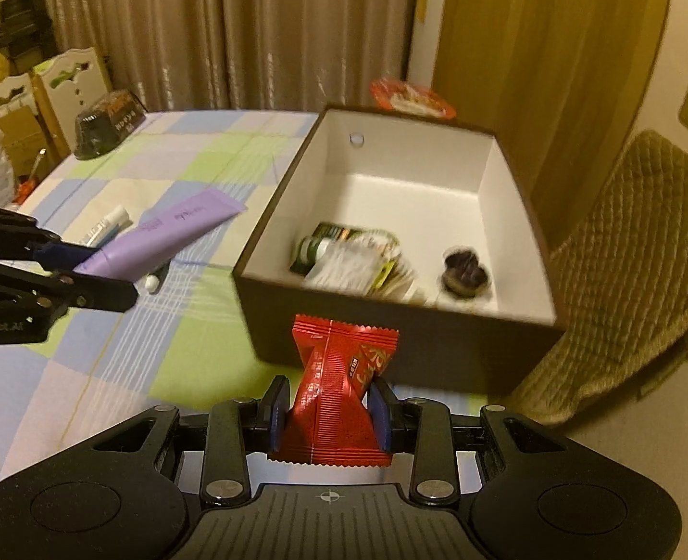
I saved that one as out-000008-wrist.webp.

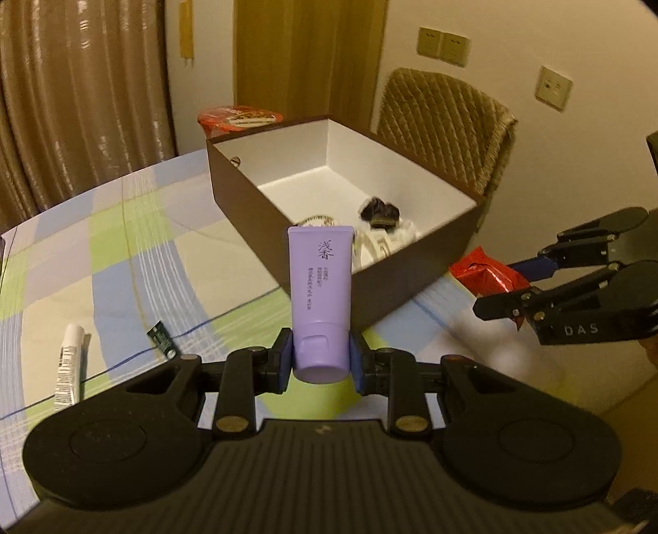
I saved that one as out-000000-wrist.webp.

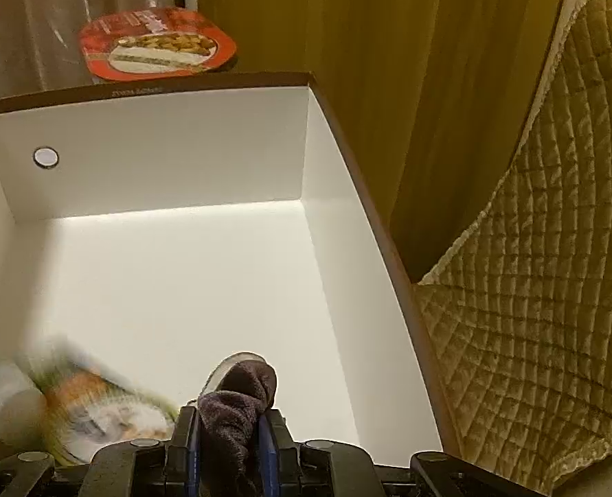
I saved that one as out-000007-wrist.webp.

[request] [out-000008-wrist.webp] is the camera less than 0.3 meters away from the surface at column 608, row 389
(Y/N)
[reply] N
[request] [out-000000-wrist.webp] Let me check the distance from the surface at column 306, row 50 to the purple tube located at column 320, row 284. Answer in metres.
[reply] 0.791
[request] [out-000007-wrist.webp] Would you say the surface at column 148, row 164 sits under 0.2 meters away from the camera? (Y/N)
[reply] N
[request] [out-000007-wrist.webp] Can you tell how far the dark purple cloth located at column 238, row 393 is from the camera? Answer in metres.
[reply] 0.134
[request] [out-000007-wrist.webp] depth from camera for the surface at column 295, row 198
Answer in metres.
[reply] 0.414
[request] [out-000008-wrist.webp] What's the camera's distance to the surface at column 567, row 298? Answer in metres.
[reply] 0.736
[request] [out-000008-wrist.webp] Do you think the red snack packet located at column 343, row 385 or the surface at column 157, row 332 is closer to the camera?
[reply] red snack packet located at column 343, row 385
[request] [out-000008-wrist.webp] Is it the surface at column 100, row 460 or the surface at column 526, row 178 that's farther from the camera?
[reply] surface at column 526, row 178
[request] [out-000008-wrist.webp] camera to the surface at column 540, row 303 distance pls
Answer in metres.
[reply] 0.273
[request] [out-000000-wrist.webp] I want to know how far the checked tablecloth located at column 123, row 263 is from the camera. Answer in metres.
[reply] 0.387
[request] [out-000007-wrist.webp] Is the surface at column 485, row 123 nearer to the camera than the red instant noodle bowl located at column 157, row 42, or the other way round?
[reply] red instant noodle bowl located at column 157, row 42
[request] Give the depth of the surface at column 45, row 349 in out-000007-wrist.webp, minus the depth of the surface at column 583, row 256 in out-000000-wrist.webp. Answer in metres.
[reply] 0.129
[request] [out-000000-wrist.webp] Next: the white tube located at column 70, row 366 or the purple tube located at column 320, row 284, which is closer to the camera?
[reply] purple tube
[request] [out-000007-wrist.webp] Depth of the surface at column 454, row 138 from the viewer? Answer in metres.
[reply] 0.762
